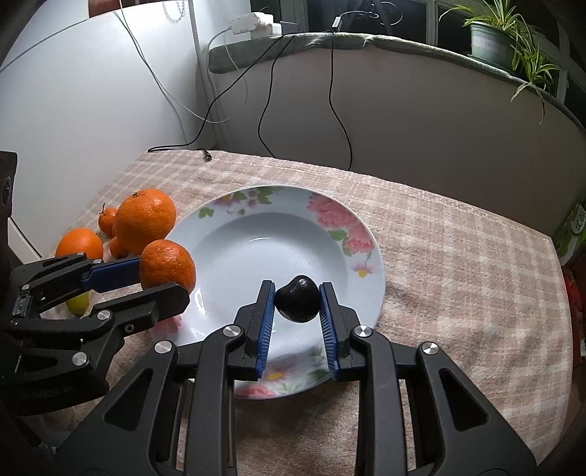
Q1. Guess how far the dark fruit at (297, 299) is from the lens. [inches] Just the number.
A1. 4.3

Q2. depth from camera for the spot at pixel (279, 209)
[inches] Just the number.
A2. 8.1

Q3. How far does the spot at pixel (401, 373) lie from the point of view of this shot? [inches] Just the number.
A3. 2.5

